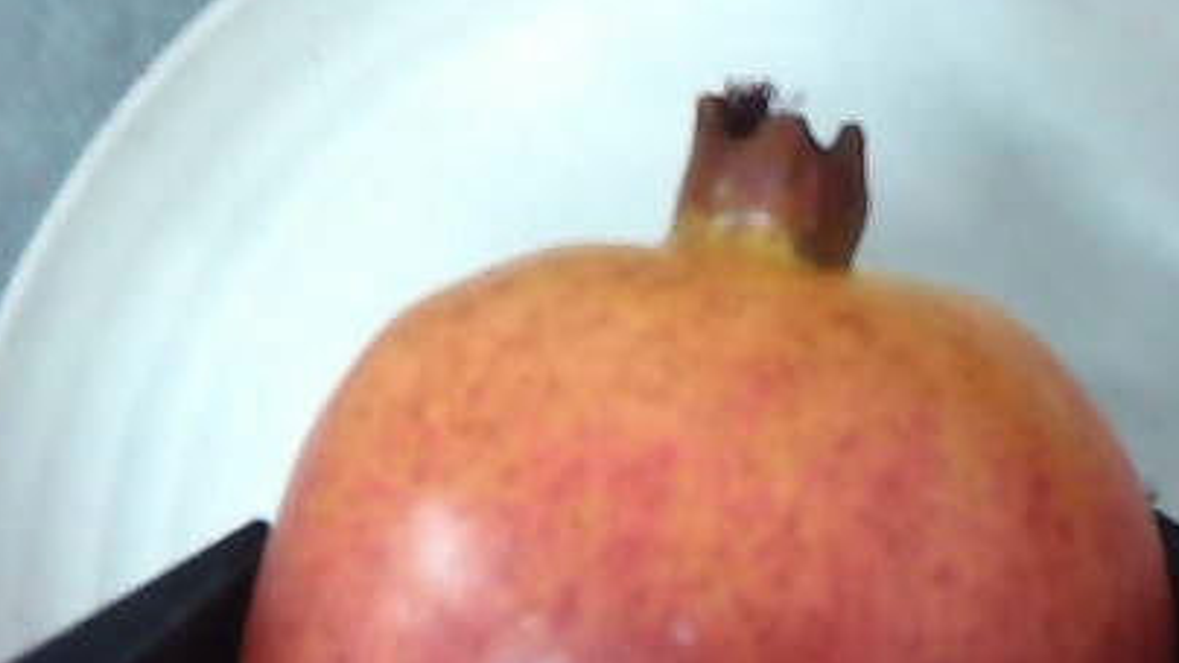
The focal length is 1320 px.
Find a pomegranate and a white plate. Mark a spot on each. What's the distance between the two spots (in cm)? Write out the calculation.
Pomegranate: at (713, 591), depth ≈ 8.2 cm
White plate: at (1154, 132), depth ≈ 17.3 cm
Offset in the image plane ≈ 6.9 cm
Depth offset = 17.3 - 8.2 = 9.1 cm
Straight-line distance = sqrt(offset in the image plane^2 + depth offset^2) = sqrt(6.9^2 + 9.1^2) = 11.4 cm
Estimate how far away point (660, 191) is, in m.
0.189
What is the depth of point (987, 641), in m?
0.085
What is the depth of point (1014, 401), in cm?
9.7
